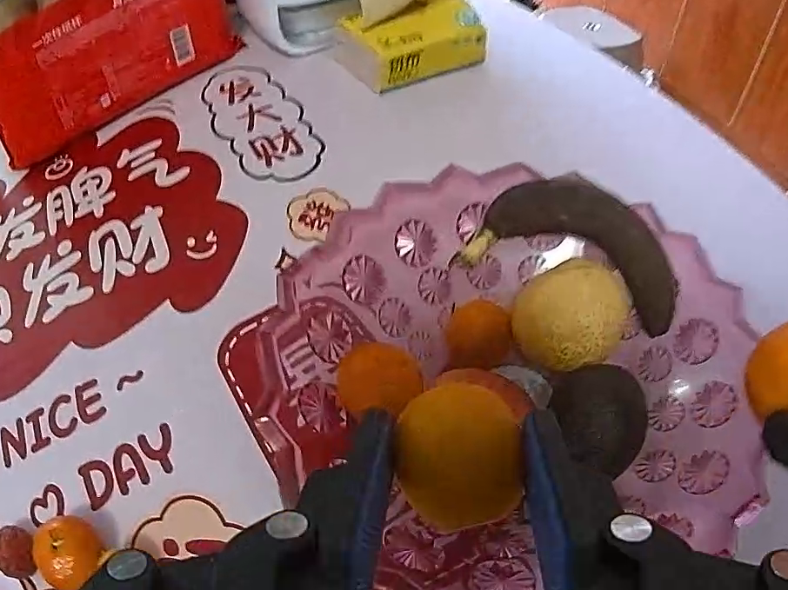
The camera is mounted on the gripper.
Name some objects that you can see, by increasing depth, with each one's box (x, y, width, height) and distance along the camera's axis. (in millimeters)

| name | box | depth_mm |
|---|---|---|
| dark avocado | [549, 364, 99, 115] | 257 |
| dark brown banana | [457, 177, 219, 160] | 313 |

